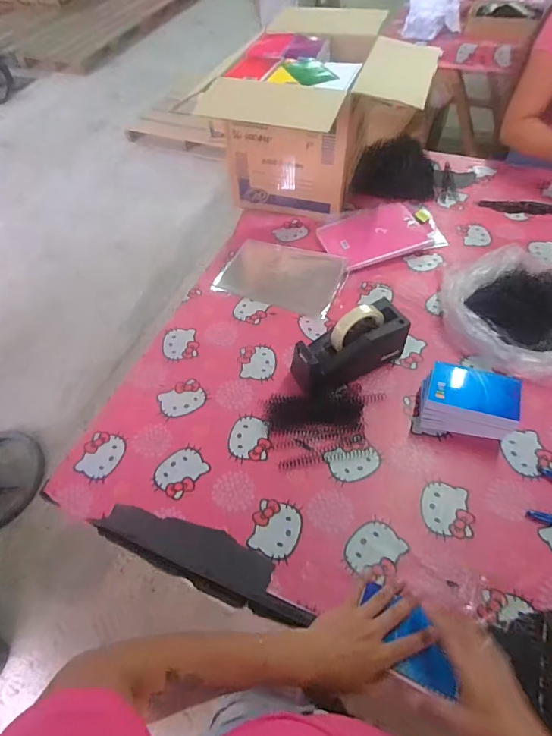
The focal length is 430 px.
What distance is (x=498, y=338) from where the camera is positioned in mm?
765

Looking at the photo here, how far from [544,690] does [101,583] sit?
136.3 centimetres

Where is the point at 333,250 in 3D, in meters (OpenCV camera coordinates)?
(0.133, -0.274, 0.989)

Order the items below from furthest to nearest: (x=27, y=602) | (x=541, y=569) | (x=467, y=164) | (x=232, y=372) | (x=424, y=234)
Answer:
(x=27, y=602) → (x=467, y=164) → (x=424, y=234) → (x=232, y=372) → (x=541, y=569)

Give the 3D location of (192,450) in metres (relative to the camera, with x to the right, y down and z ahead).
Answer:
(-0.143, 0.140, 0.726)

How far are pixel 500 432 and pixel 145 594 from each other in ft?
4.138

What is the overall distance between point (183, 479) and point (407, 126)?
7.882ft

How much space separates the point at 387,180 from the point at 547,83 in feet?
1.367

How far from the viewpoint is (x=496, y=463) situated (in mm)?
681

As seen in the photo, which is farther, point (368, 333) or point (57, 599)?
point (57, 599)

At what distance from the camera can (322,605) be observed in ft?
1.894

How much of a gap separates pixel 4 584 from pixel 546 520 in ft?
5.410

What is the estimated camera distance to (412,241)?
982 mm

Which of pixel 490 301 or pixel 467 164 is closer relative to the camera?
pixel 490 301

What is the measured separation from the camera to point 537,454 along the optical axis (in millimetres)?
692

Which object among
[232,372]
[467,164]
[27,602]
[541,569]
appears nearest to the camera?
[541,569]

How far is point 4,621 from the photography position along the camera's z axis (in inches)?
55.17

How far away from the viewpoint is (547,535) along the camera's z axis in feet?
2.029

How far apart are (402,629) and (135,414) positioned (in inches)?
21.17

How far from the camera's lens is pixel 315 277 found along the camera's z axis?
0.947 m

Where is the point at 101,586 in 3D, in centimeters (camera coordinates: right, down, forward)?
(-59.2, 74.2, 145.0)

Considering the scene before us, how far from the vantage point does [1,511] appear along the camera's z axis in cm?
171.9
